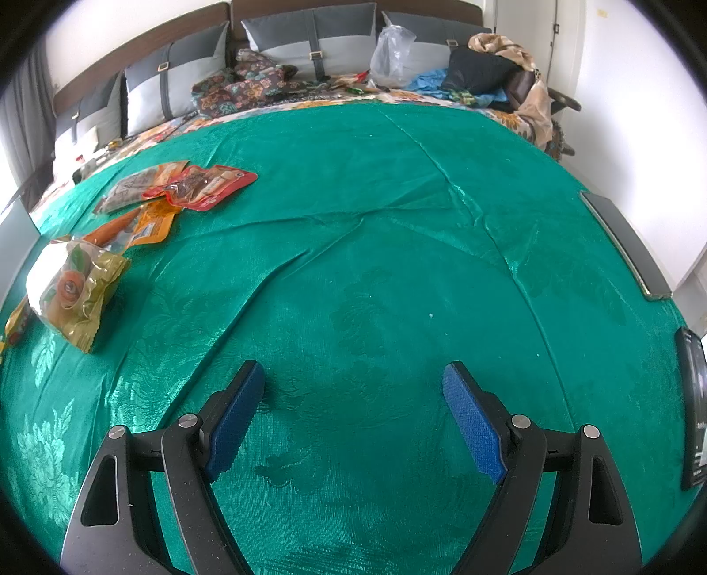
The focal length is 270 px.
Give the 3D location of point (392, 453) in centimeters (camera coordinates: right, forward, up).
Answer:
(1.7, 9.8, -6.6)

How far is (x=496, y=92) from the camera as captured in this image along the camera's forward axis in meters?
0.763

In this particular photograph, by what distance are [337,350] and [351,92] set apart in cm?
96.1

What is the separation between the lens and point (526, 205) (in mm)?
208

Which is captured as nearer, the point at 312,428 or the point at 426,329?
the point at 312,428

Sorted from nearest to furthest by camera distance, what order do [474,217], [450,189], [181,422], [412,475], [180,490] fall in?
[180,490] < [181,422] < [412,475] < [474,217] < [450,189]

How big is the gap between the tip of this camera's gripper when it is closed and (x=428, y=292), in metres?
0.059

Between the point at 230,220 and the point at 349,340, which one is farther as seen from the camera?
the point at 230,220

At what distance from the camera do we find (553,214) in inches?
7.99

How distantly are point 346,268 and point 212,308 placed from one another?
81mm

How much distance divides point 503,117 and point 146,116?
1460 mm

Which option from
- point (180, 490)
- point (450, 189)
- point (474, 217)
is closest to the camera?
point (180, 490)

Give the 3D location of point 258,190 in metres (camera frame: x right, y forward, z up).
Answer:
(-0.080, 0.217, 0.088)

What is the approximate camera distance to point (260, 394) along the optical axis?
107 millimetres

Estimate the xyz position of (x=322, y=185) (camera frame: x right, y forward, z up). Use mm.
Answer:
(-23, 217, 89)

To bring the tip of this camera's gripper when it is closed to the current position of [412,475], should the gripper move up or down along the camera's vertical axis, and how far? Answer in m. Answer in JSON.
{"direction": "down", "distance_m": 0.037}

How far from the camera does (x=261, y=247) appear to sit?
0.171m

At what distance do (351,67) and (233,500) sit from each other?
1.269m

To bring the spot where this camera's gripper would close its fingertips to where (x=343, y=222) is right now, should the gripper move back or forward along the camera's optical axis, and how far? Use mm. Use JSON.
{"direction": "forward", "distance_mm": 56}

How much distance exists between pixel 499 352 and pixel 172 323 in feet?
0.596

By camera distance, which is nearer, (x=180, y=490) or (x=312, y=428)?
(x=180, y=490)

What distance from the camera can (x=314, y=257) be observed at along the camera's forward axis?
0.540 feet

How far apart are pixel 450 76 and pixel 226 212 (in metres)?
1.119

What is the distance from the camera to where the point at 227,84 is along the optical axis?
2.495 feet

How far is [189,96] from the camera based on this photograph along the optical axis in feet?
2.519

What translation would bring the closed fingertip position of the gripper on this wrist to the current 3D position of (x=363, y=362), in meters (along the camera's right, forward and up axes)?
(0.005, -0.006, 0.004)

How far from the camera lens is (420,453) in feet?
0.318
